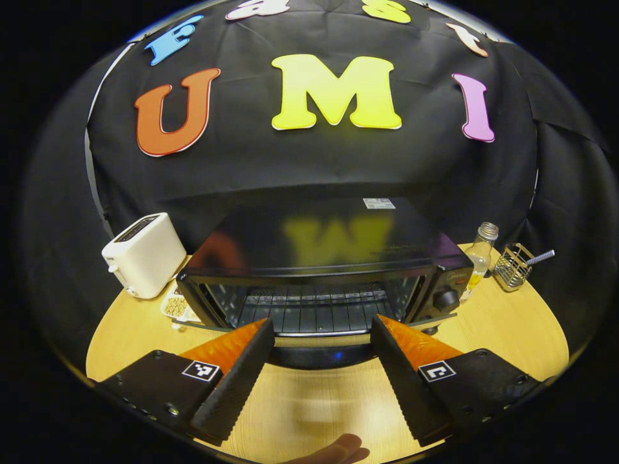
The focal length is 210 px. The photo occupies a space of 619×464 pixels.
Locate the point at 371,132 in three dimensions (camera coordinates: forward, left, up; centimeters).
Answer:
(44.3, -14.8, 28.4)

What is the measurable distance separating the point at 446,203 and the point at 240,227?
581mm

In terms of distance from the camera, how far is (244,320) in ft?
0.923

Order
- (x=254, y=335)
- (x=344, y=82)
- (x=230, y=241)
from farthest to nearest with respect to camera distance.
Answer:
1. (x=344, y=82)
2. (x=230, y=241)
3. (x=254, y=335)

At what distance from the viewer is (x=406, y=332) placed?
107 millimetres

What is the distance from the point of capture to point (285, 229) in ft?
0.822

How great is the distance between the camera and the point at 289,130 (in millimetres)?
444

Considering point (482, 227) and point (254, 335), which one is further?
point (482, 227)

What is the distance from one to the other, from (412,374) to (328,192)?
0.489 metres

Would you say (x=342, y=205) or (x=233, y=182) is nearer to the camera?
(x=342, y=205)

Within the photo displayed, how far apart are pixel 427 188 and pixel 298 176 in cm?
36.0

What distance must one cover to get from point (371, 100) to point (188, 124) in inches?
19.08

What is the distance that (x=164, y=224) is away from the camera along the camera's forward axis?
0.431m

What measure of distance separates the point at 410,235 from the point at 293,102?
0.443m

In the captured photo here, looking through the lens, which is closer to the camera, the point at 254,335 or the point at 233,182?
the point at 254,335

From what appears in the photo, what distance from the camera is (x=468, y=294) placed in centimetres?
27.8

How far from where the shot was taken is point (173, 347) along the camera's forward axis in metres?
0.257

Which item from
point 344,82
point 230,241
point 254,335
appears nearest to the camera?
point 254,335

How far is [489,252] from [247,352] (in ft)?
1.204

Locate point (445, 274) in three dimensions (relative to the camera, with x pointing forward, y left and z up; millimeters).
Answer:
(164, -131, -46)

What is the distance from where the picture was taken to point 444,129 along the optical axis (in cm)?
41.6

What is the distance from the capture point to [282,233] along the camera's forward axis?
0.241m

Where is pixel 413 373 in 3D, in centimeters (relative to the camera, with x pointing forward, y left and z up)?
(6.0, -4.4, -7.0)
